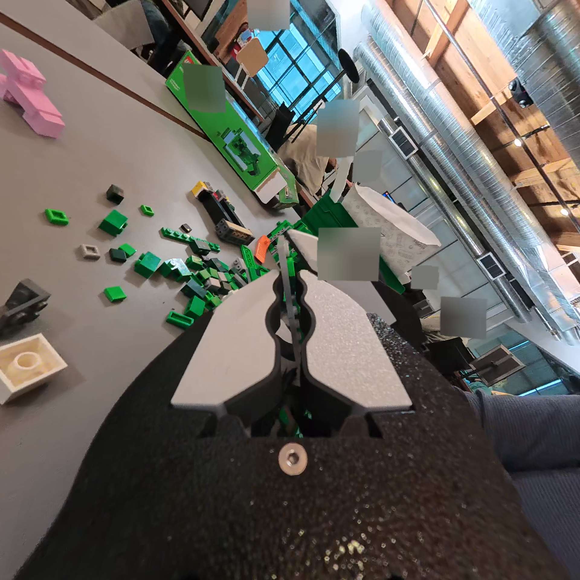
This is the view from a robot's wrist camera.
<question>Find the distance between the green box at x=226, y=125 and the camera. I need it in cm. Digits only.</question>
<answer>48.3</answer>
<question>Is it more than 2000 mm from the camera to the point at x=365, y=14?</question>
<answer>Yes.</answer>
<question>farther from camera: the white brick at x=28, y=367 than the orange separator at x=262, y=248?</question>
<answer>No.</answer>
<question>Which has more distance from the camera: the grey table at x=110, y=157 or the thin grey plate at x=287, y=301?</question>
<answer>grey table</answer>
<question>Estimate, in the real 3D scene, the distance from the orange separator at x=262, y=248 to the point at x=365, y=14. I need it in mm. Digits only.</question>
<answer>5572</answer>
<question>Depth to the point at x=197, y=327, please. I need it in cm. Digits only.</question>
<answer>8.7</answer>
